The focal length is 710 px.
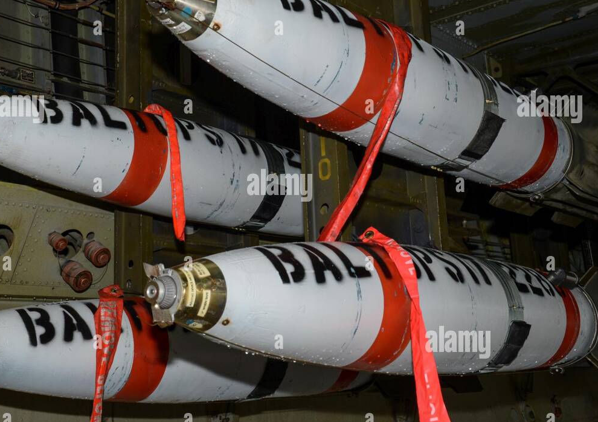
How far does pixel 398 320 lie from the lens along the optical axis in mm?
2250

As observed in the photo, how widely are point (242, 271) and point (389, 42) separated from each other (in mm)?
1176

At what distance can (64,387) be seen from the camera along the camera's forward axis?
2696 millimetres

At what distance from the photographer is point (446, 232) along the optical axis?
3242 mm

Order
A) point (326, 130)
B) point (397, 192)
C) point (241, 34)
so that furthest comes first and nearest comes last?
point (397, 192) → point (326, 130) → point (241, 34)

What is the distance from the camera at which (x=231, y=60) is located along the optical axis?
2257 mm

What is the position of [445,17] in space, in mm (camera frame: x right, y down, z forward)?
(1013, -1338, 4961)

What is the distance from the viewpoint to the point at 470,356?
264 cm

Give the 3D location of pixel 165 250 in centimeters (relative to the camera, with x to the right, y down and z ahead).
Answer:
(-68, 20, 362)

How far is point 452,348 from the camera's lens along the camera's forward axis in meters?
2.51

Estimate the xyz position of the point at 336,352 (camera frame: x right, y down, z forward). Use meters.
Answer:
(0.11, 0.42, 2.13)

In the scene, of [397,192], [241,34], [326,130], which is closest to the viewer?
[241,34]

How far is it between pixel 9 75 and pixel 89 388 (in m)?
1.78

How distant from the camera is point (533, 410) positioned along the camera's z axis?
18.9 feet

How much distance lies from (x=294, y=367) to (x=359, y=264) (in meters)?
1.22

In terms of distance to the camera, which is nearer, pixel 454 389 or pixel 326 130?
pixel 326 130

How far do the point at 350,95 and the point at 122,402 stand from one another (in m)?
1.92

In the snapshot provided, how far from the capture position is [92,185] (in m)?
2.96

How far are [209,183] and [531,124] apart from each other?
5.01ft

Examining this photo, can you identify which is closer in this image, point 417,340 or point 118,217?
point 417,340

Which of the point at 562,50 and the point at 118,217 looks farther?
the point at 562,50

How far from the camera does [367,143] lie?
275cm

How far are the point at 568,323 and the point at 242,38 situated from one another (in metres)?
2.09
